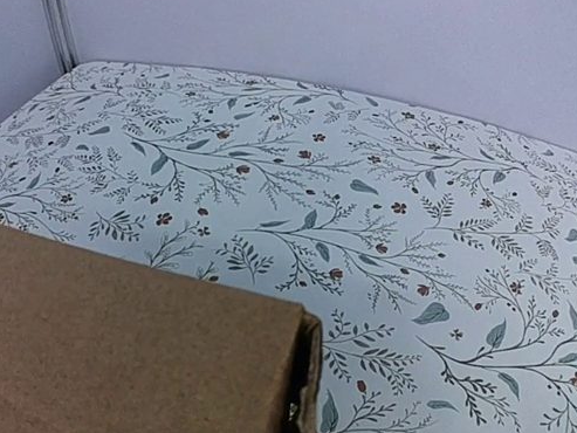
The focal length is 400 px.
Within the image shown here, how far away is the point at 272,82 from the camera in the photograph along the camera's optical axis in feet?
1.915

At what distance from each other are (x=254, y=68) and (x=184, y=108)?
5.66 inches

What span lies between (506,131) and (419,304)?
353 mm

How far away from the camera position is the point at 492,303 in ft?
1.038

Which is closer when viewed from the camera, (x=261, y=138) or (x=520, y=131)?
(x=261, y=138)

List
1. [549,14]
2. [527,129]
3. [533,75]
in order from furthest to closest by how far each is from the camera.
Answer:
[527,129] > [533,75] > [549,14]

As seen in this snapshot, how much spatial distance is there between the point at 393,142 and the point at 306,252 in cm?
21.1

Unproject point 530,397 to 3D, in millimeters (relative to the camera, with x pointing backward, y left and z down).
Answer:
(-254, -193, 141)

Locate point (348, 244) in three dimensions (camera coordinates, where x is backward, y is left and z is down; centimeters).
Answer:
(-36.2, -5.5, 2.5)

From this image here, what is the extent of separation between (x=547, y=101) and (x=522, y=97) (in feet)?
0.128

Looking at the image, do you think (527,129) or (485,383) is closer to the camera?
(485,383)

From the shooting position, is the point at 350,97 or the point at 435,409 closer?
the point at 435,409

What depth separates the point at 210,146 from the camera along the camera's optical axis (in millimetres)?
462

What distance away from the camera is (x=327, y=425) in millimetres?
246

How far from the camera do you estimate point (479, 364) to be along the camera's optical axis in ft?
0.907

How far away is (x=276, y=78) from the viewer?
591 millimetres

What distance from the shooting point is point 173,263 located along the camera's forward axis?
34.1 centimetres

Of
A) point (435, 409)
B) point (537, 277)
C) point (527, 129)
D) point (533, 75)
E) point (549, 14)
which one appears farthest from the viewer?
point (527, 129)

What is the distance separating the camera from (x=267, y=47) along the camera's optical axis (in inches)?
22.53

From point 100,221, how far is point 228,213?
13.4 cm

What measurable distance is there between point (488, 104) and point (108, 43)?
65.7 centimetres

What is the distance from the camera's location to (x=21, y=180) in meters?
0.420

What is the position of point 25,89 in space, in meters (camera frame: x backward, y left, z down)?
(-0.604, 0.486, -0.240)
